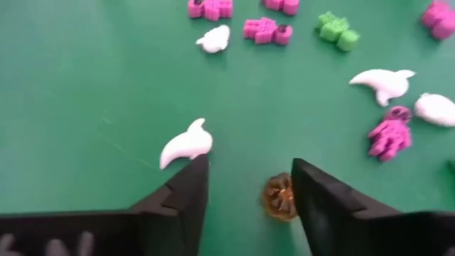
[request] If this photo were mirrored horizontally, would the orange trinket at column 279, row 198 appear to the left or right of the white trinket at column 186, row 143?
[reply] left
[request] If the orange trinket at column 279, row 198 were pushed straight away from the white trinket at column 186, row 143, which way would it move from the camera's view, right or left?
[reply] right
